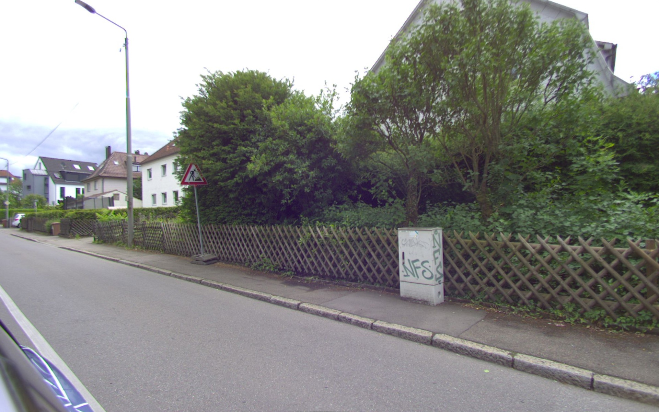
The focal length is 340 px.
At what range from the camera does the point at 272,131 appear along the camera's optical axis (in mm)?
9018

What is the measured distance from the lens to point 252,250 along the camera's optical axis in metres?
8.50

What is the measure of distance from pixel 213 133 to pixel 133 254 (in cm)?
624

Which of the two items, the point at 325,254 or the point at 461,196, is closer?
the point at 325,254

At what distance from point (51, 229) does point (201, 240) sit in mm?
19513

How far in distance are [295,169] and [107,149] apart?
188 ft

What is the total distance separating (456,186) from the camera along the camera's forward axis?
8762mm

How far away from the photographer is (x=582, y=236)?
15.9 ft

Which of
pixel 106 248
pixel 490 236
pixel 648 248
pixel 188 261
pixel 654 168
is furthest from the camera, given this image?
pixel 106 248

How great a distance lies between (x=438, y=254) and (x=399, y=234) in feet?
4.00

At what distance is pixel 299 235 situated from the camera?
7453 mm

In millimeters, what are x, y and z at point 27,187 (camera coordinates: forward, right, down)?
(71567, -62039, -3520)

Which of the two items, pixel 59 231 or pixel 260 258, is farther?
pixel 59 231

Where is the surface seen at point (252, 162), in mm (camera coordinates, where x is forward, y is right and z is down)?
(8284, -1749, -989)

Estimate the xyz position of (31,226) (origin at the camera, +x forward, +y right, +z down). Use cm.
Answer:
(3027, -2587, 181)

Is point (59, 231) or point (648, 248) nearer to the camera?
point (648, 248)

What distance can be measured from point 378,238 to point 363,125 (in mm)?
2020

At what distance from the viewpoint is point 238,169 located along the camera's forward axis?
877 cm

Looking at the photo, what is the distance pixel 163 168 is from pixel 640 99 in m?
37.2

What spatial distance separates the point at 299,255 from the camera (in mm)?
7655

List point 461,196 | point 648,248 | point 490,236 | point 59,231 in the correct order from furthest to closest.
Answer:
point 59,231
point 461,196
point 490,236
point 648,248

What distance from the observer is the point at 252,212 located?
919 cm

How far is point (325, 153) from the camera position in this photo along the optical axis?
26.2 ft
